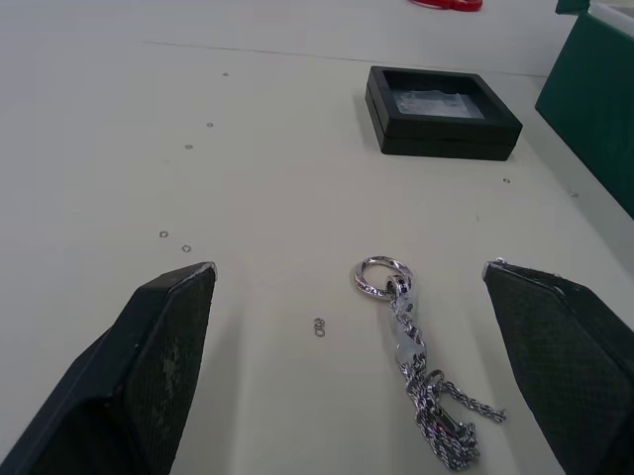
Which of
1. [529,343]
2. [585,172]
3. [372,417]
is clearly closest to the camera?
[529,343]

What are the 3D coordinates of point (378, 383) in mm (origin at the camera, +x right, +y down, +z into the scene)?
(17, 41, 108)

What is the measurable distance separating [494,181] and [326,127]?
9.2 cm

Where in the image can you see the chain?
(422,381)

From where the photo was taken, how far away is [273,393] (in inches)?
4.09

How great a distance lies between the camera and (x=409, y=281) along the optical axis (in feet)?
0.445

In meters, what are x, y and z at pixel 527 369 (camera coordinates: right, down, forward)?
(0.045, 0.028, 0.082)

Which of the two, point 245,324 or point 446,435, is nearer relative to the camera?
point 446,435

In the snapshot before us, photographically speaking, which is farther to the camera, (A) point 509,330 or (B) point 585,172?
(B) point 585,172

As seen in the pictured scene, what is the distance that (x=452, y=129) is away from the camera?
0.636ft

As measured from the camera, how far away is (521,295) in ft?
0.273

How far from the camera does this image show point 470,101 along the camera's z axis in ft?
0.770

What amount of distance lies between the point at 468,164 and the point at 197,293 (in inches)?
6.29

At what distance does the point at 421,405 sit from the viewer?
0.104 metres

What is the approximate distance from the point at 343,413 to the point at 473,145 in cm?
15.4

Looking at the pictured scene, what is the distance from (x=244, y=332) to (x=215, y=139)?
0.381 ft

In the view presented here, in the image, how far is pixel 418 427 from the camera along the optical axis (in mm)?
100

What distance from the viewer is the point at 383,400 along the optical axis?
105mm
